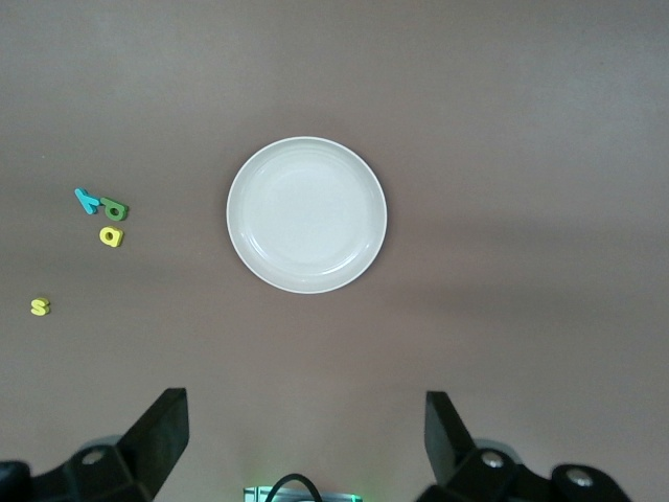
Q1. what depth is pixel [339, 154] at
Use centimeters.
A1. 48.7

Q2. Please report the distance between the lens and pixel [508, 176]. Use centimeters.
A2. 50.5

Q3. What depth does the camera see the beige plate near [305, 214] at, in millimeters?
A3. 522

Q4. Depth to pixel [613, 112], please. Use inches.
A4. 18.9

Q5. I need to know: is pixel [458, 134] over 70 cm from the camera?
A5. no

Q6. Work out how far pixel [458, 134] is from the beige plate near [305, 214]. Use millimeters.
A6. 213

